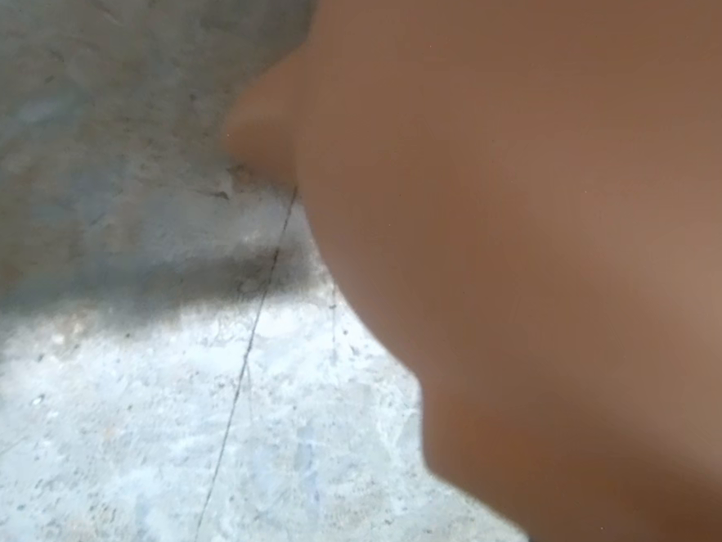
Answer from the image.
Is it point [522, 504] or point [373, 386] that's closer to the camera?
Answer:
point [522, 504]
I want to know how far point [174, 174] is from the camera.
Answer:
0.102 metres
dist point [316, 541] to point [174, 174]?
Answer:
0.107 metres
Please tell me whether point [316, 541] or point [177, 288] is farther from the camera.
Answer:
point [316, 541]
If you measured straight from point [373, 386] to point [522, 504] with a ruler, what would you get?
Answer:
0.079 metres
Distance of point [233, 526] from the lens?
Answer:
0.145 metres
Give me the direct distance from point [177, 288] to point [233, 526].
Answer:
0.066 metres
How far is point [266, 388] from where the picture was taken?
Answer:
0.133 metres
